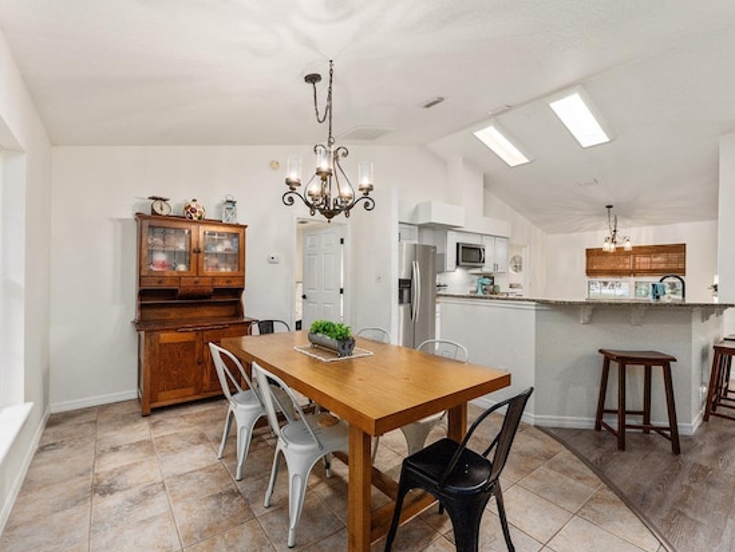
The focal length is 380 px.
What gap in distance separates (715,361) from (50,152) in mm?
5956

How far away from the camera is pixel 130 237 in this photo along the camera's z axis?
12.3ft

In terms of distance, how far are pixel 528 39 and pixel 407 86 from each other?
96 centimetres

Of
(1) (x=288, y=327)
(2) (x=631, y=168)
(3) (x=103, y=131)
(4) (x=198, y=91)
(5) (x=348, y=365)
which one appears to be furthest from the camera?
(2) (x=631, y=168)

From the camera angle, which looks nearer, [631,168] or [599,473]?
[599,473]

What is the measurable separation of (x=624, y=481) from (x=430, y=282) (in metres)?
3.18

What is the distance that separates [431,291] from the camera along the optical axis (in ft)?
16.9

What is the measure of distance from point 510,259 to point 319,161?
18.8 ft

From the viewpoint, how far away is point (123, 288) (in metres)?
3.74

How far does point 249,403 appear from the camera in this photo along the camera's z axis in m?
2.45

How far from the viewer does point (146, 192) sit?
12.4 feet

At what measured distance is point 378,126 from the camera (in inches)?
164

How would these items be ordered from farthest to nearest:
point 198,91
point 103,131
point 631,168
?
point 631,168, point 103,131, point 198,91

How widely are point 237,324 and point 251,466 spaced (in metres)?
1.58

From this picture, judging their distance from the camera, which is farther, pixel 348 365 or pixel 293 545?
pixel 348 365

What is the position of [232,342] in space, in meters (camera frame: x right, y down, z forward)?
(-1.00, 0.49, 2.83)

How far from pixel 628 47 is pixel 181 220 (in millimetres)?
4072

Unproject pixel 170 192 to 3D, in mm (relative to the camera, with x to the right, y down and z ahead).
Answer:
(-1989, -848, 3889)

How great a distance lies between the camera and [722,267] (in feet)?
14.1

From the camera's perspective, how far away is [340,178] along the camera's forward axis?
4970 millimetres

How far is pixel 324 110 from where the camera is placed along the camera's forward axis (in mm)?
3475

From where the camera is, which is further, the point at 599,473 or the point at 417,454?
the point at 599,473

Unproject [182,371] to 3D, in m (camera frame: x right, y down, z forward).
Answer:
(-1.68, 0.87, 3.50)
